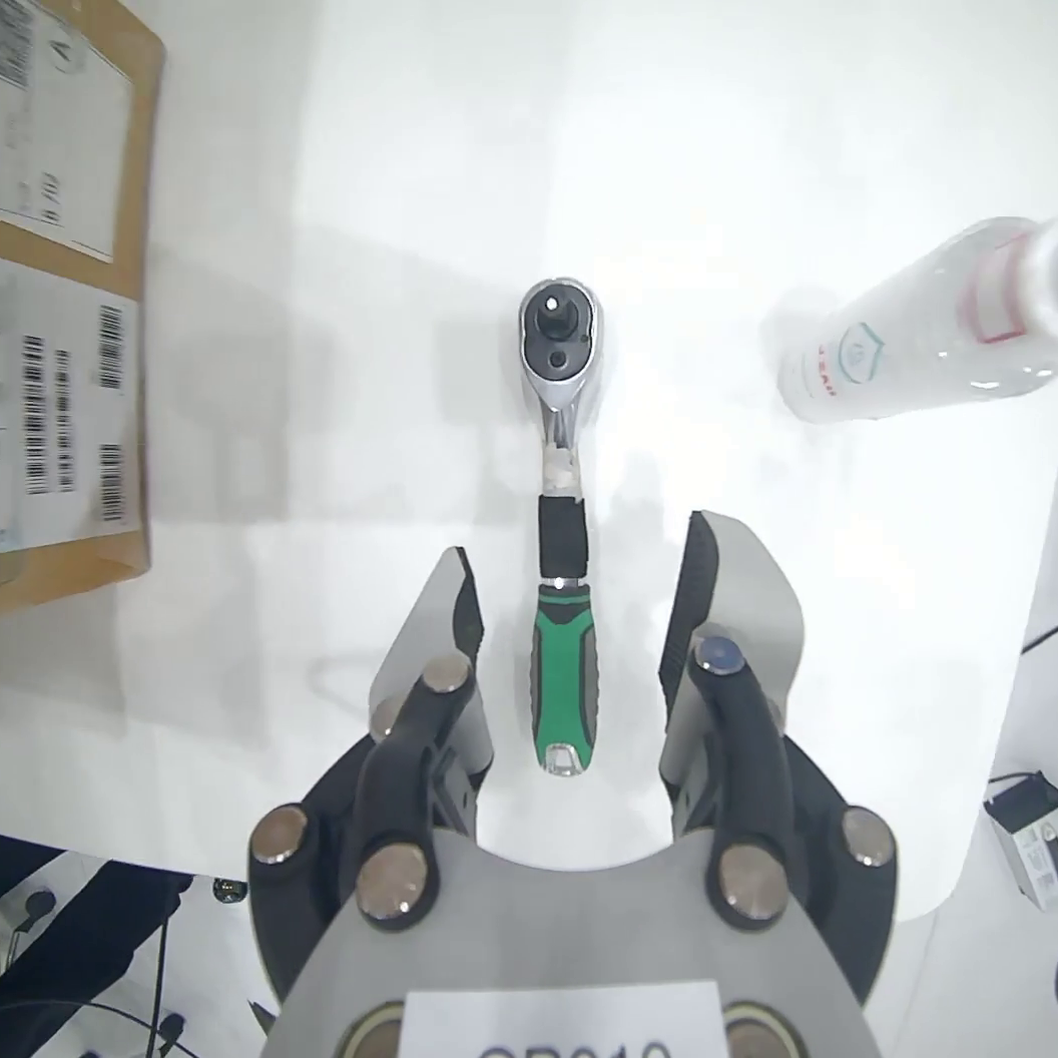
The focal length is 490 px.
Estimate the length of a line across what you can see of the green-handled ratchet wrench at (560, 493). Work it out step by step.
Actual span ≈ 20.1 cm
Opposite edges: (560, 279), (560, 774)
Span in pixels = 774 - 279 = 495 px
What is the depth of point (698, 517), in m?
0.118
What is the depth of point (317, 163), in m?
0.187
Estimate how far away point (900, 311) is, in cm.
11.8
